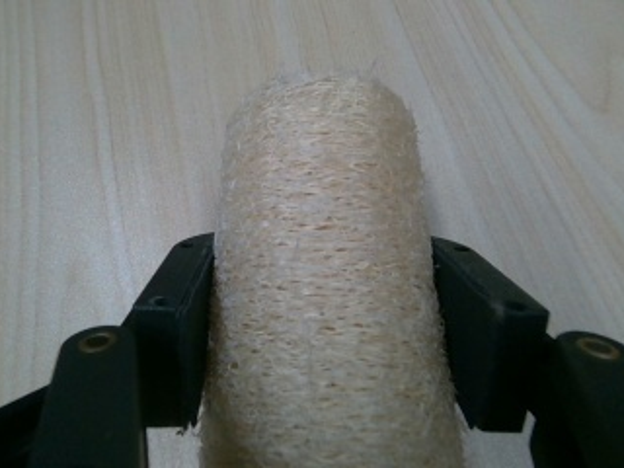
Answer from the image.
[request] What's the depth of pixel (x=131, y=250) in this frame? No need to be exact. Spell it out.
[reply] One hundred nineteen millimetres
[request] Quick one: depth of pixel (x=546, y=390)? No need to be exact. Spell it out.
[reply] Sixty-five millimetres
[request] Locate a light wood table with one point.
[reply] (x=10, y=147)
